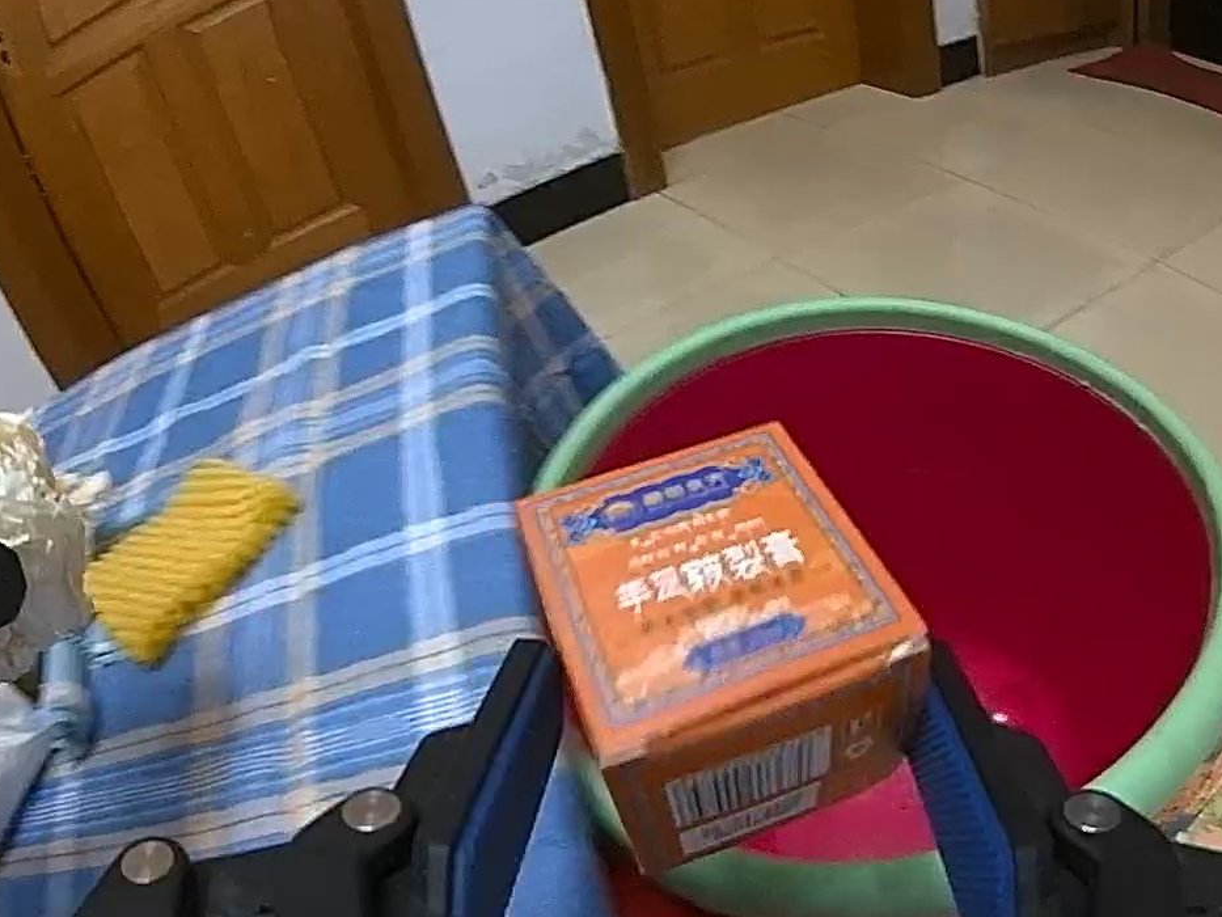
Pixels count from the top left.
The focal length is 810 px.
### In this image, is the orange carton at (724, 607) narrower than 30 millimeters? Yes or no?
No.

